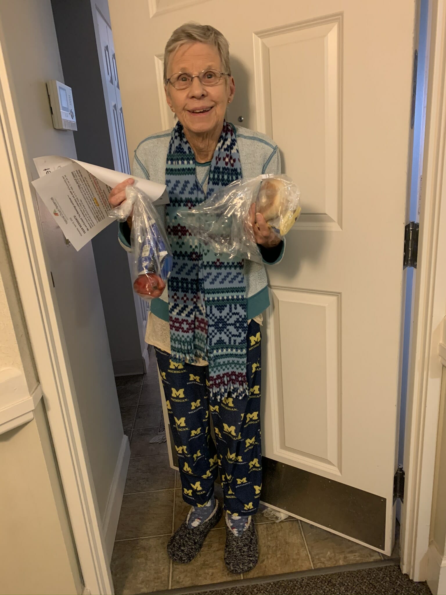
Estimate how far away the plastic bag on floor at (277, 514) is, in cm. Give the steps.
Opposite edges: (262, 512), (286, 519)
True size ≈ 9.1 cm
Size in pixels = √((286 - 262)² + (519 - 512)²) = 25 px
Focal length ≈ 410 px
Depth = focal length · true size / size in pixels = 410 · 9.1 / 25 = 149.2 cm
